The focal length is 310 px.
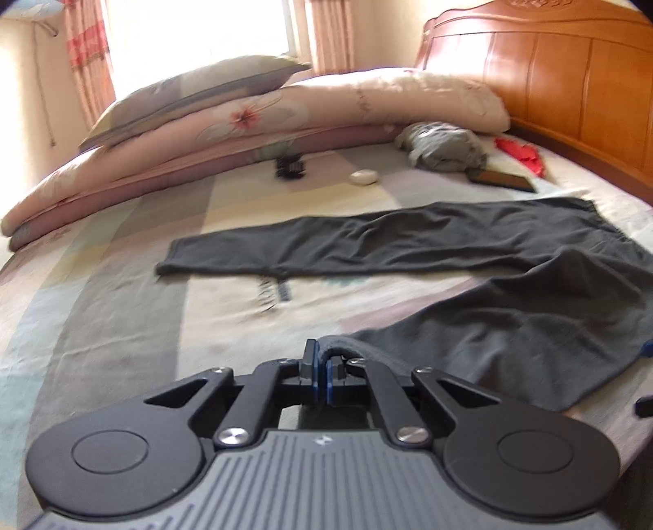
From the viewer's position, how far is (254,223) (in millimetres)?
512

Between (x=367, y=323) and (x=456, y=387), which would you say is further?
(x=367, y=323)

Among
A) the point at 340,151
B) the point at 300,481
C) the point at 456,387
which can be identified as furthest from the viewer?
the point at 340,151

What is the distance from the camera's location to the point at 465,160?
60.9 cm

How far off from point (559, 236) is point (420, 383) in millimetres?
451

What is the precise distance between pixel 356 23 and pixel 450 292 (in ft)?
8.372

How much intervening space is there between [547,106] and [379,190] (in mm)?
822

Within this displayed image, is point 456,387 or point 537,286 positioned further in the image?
point 537,286

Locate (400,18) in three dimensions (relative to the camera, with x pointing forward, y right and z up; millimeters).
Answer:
(1598, 573, 1895)

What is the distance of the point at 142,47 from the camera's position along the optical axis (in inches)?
63.99

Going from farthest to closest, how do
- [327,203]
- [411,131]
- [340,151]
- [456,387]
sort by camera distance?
[340,151], [411,131], [327,203], [456,387]

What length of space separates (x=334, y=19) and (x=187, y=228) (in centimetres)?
228.3

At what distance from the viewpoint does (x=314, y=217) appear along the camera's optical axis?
0.480 meters

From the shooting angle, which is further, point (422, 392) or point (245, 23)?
point (245, 23)

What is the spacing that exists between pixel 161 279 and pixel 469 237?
1.495 feet

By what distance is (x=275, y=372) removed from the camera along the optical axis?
10.1 cm

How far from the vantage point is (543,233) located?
382 mm

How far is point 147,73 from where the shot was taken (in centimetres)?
178.4

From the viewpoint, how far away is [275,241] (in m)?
0.449

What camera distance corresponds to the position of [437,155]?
60.3 cm

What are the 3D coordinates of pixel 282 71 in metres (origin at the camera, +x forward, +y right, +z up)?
(0.739, -0.118, 0.592)

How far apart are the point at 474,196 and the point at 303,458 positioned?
57.6 cm

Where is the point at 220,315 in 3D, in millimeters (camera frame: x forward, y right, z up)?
(335, -118, -46)
